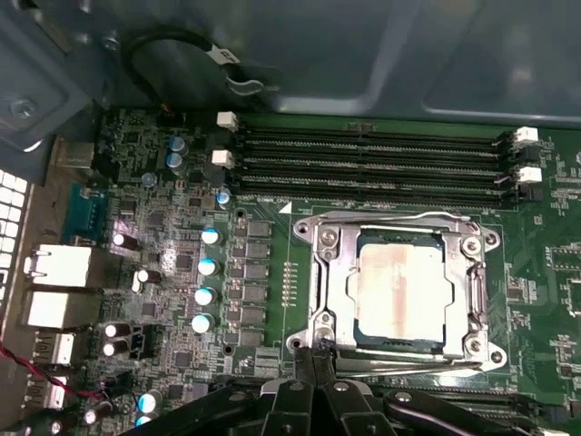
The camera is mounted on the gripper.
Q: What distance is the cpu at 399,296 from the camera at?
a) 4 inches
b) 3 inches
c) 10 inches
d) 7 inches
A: d
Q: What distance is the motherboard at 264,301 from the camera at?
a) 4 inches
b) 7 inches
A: b
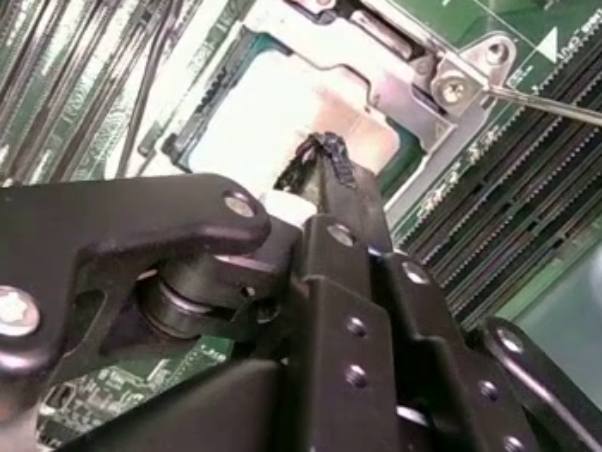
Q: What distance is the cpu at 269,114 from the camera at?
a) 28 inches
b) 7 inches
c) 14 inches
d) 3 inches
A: b
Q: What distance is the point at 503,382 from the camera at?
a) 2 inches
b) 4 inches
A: b
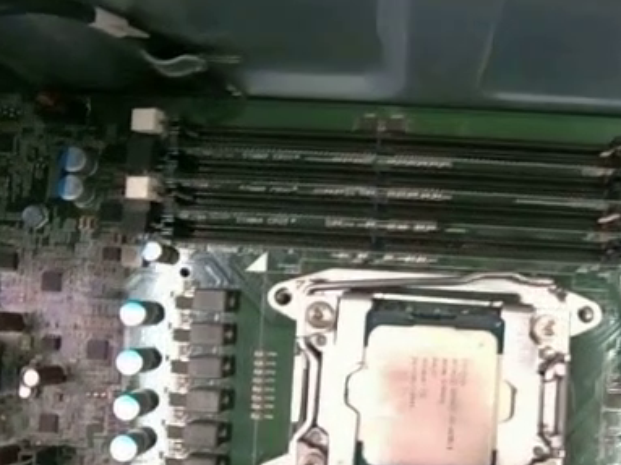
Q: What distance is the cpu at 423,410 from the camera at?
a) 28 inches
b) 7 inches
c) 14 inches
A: b
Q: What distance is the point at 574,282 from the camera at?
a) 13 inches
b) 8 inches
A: b
